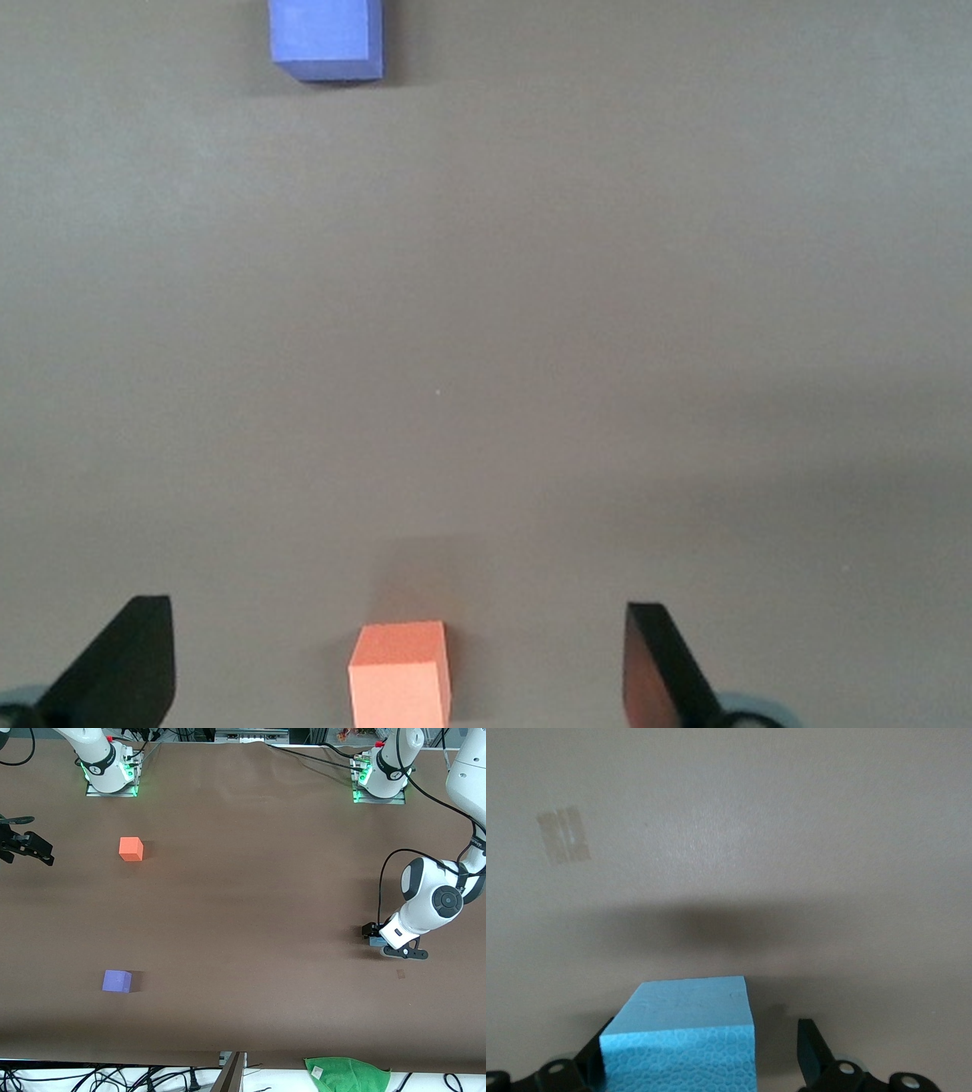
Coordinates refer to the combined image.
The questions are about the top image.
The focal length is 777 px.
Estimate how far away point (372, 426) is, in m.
0.554
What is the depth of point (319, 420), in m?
0.555
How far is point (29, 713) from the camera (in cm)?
10.8
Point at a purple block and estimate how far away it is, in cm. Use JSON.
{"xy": [325, 16], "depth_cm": 46.1}
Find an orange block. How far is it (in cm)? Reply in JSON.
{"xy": [400, 684], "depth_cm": 51.7}
